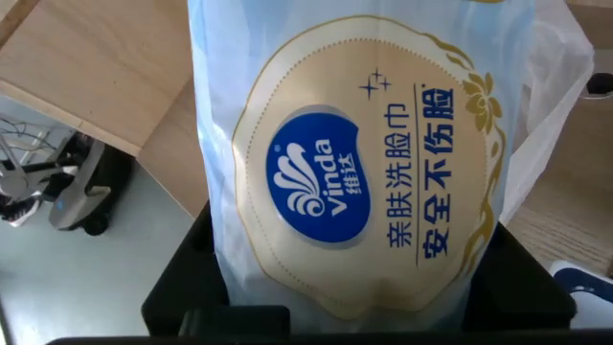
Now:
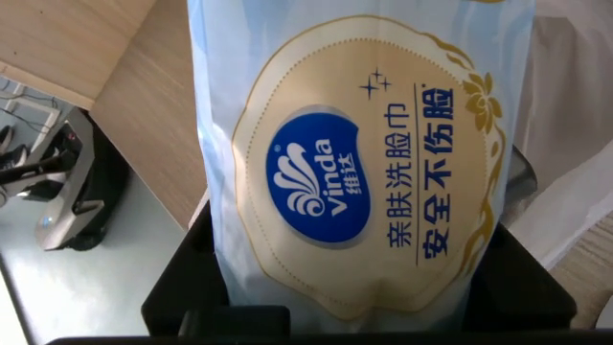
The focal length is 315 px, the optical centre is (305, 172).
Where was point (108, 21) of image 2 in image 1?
[158, 86]
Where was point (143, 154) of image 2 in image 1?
[186, 190]
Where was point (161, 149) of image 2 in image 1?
[202, 185]
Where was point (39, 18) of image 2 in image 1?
[111, 86]
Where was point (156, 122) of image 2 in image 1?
[197, 164]
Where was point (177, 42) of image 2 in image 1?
hidden
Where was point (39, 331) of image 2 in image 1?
out of view
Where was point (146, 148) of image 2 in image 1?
[188, 184]
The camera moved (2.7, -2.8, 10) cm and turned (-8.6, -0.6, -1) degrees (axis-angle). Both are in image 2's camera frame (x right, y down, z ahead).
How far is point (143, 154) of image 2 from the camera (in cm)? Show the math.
Same point in image 1: (186, 190)
Lens distortion: small
Corrected for the turn = (186, 190) rotated by (8.6, 0.6, 1) degrees = (190, 141)
Disparity in x = 190 - 143 = 47 px
Pixels from centre = 190 - 305 = -115 px
Depth = (focal length * move right - pixels from centre * move ahead) / disparity = (315 * 2.7 - (-115) * 10) / 47 = (850.5 - (-1150)) / 47 = 2000.5 / 47 = 42.6 cm
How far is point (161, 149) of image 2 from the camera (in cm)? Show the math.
Same point in image 1: (202, 185)
Lens distortion: small
Corrected for the turn = (202, 185) rotated by (8.6, 0.6, 1) degrees = (205, 136)
Disparity in x = 205 - 161 = 44 px
Pixels from centre = 205 - 305 = -100 px
Depth = (focal length * move right - pixels from centre * move ahead) / disparity = (315 * 2.7 - (-100) * 10) / 44 = (850.5 - (-1000)) / 44 = 1850.5 / 44 = 42.1 cm
